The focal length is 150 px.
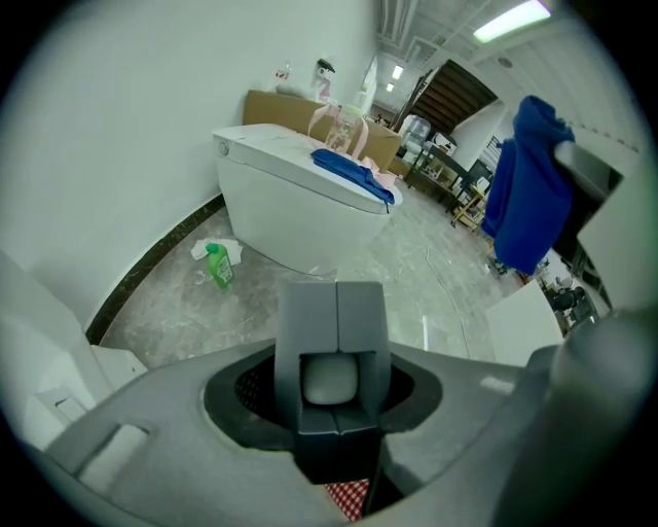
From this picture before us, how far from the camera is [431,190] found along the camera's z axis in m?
2.74

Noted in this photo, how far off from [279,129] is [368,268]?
88.3cm

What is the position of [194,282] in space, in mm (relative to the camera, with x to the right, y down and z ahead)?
(-568, 91, 567)

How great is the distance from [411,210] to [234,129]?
2075 millimetres

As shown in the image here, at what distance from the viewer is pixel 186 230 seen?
2.172ft

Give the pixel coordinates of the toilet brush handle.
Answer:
[330, 379]

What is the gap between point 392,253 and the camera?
110.7cm

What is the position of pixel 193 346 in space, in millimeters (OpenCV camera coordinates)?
(-479, 312, 430)

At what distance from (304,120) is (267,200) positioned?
488 mm

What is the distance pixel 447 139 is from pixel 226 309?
193.21 inches

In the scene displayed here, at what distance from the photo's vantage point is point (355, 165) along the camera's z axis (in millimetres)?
464

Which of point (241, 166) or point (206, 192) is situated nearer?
point (241, 166)

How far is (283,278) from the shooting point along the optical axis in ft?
2.38

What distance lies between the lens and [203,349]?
1.435ft

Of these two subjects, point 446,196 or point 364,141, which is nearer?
point 364,141

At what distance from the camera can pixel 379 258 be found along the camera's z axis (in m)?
1.02

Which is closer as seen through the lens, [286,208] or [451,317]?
[286,208]

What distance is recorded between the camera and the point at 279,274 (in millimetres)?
730
